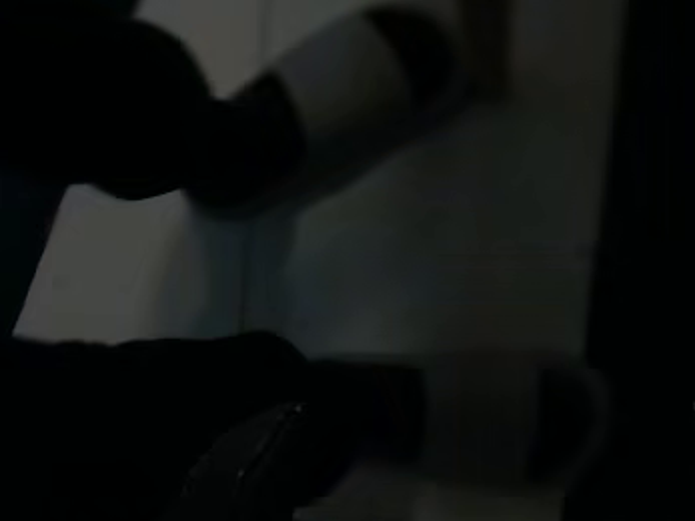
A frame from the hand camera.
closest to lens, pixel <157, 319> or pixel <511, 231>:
Pixel <511, 231>.
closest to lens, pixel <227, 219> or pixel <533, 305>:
Pixel <533, 305>.
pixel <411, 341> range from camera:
25.5 in.
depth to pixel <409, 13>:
25.4 in.
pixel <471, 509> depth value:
24.5 in.
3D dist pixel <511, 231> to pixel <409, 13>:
7.4 in.
